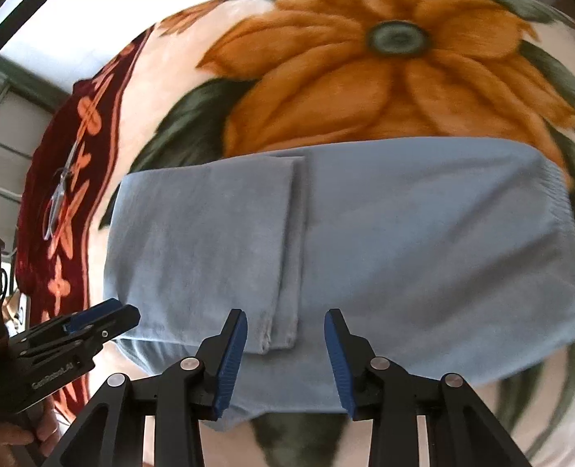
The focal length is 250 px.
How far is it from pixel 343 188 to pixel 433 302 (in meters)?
0.09

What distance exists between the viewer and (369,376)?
0.07m

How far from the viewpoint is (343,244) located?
0.16m

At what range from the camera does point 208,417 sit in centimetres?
6.0

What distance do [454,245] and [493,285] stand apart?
0.04 m

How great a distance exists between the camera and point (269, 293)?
0.16m

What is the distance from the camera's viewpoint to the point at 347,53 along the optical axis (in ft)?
0.74

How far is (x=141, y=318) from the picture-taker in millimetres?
179

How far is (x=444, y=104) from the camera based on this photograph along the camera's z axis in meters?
0.18

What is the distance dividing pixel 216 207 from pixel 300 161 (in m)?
0.07

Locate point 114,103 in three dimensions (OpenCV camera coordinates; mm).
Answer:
(-316, -245, 340)

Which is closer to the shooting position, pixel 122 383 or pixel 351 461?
pixel 122 383

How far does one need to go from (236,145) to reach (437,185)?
18.2cm

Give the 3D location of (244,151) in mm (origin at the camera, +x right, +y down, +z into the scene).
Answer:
(-40, -77, 228)

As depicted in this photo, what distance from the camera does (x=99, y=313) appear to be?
0.488ft

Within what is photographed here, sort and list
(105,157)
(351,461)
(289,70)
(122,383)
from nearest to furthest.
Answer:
(122,383)
(351,461)
(289,70)
(105,157)

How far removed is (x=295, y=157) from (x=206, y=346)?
0.465 ft

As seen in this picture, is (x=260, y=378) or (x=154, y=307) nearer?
(x=260, y=378)

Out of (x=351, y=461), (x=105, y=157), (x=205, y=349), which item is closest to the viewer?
(x=205, y=349)

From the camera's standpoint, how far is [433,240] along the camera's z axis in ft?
0.44

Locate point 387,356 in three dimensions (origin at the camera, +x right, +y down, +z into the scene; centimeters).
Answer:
(5.6, 6.8, 12.2)

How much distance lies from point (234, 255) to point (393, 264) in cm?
10.5

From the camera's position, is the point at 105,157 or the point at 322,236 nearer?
the point at 322,236
